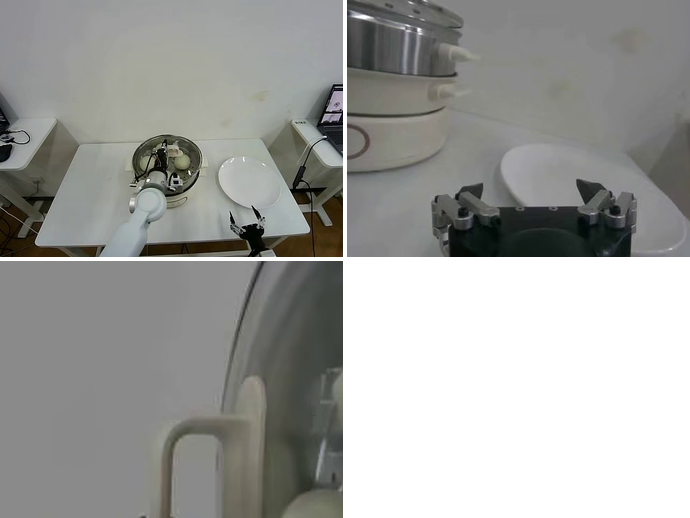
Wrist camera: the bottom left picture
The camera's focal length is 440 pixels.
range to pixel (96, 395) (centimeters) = 49.7
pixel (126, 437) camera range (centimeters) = 49.9
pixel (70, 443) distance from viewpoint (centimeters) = 48.7
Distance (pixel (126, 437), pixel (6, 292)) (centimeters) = 21.1
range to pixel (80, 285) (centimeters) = 50.3
